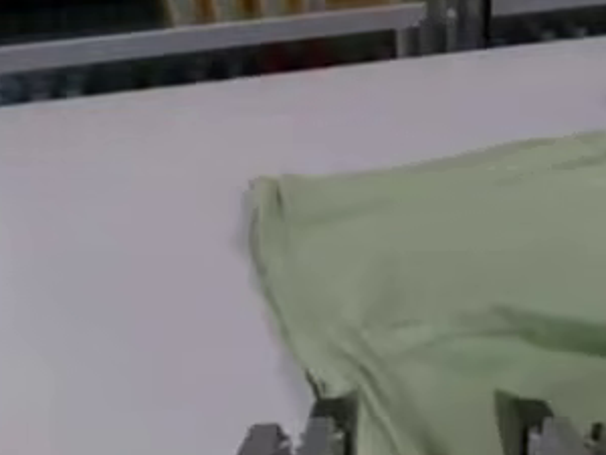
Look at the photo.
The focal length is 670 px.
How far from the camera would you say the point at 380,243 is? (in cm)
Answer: 43.2
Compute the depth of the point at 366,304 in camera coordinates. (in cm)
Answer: 37.9
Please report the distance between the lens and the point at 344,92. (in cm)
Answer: 64.9
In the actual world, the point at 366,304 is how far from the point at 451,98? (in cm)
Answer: 30.4
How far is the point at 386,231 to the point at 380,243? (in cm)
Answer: 1.4
